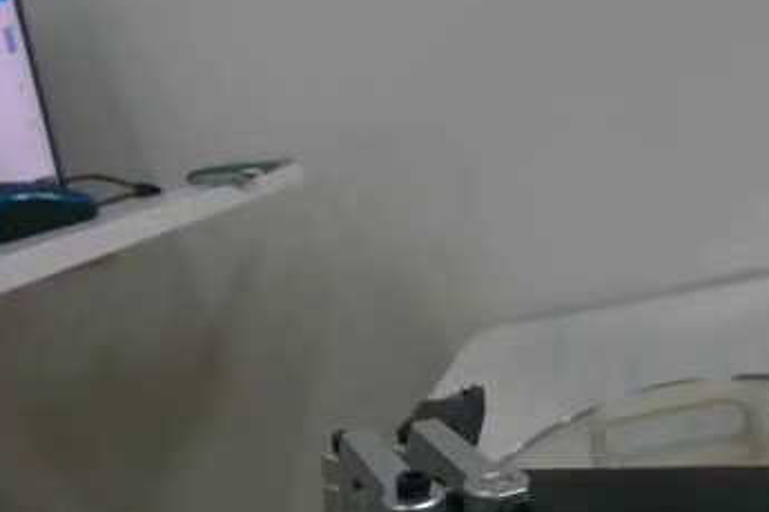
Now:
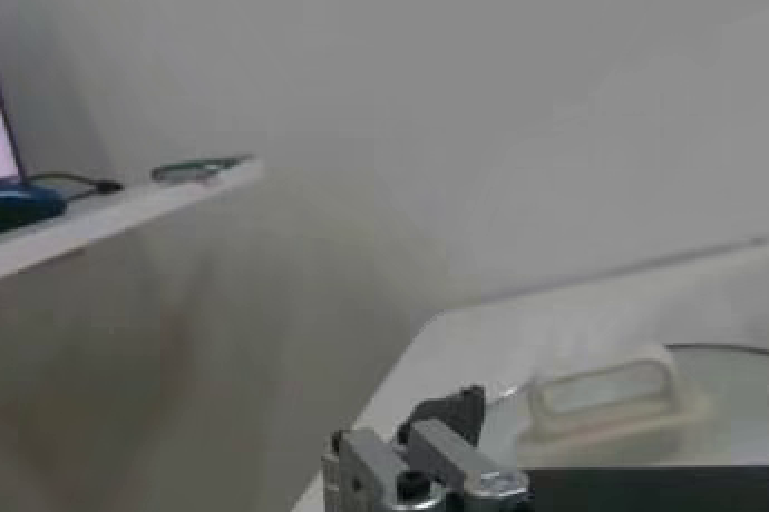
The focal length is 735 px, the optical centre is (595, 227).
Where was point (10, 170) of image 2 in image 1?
[48, 170]
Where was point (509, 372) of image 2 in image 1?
[559, 398]
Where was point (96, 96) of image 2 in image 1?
[137, 96]
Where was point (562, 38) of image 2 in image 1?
[620, 40]
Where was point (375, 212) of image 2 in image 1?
[418, 220]
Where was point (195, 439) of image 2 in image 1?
[228, 451]
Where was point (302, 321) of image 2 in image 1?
[339, 332]
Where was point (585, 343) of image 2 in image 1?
[641, 368]
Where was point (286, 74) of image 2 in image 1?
[330, 75]
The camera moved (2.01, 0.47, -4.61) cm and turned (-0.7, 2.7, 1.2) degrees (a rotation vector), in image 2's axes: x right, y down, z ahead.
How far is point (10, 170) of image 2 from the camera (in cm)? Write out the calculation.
Same point in image 1: (48, 170)
Lens distortion: too large to triangulate
Depth by eye ≈ 70.2 cm
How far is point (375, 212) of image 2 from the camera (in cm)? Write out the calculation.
Same point in image 1: (418, 220)
Lens distortion: small
Without the rotation = (418, 220) rotated by (0.7, -2.7, -1.2) degrees = (381, 215)
Disparity in x = 381 - 375 = 6 px, too small to triangulate
Depth by eye ≈ 78.8 cm
